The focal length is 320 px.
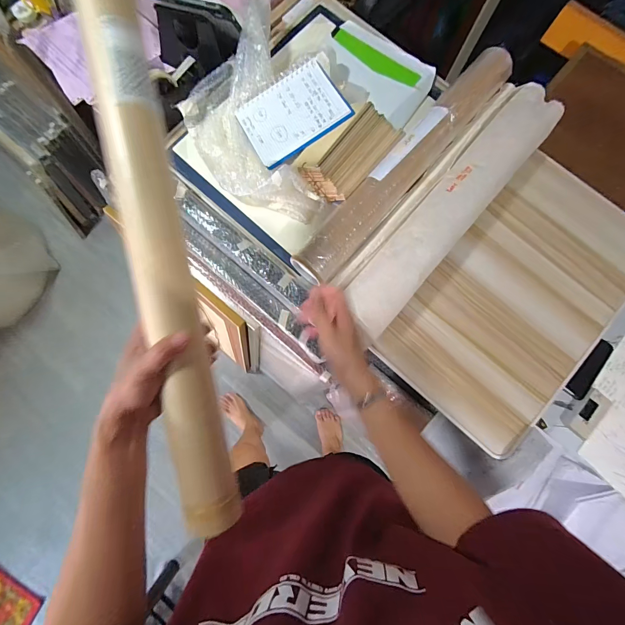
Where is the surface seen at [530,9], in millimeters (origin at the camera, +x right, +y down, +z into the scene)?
(694, -969, 1024)

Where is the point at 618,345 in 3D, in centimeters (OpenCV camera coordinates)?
(69.1, 7.4, 73.9)

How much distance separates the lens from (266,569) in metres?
0.333

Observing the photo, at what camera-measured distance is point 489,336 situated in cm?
66.8

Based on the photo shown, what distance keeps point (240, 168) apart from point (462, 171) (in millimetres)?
457

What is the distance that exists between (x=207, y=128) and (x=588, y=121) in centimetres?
132.5

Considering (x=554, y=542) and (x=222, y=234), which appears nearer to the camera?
(x=554, y=542)

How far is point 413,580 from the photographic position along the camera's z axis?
0.308m

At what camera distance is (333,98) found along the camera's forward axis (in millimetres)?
687

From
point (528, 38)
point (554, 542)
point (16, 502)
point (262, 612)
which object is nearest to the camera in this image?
point (262, 612)

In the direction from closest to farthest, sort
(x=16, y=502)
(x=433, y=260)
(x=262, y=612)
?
(x=262, y=612) < (x=433, y=260) < (x=16, y=502)

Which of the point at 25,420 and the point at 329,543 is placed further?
the point at 25,420

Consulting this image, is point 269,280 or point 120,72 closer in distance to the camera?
point 120,72

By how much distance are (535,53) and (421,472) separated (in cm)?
141.1

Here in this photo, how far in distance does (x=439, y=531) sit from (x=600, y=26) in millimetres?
1415

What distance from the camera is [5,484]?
4.701ft

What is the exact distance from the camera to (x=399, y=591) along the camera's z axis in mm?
284

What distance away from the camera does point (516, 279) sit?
0.685 meters

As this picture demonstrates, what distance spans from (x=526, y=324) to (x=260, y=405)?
104.9 centimetres

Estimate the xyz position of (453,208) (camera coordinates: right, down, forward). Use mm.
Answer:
(273, -204, 630)

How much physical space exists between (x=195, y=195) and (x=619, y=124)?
4.625ft

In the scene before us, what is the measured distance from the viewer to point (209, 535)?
365mm

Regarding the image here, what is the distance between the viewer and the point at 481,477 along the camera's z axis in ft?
2.141
